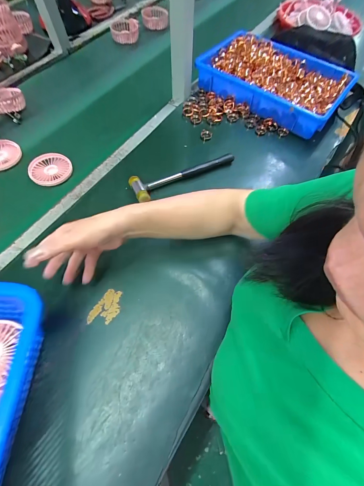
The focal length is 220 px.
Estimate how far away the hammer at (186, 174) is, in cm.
49.5
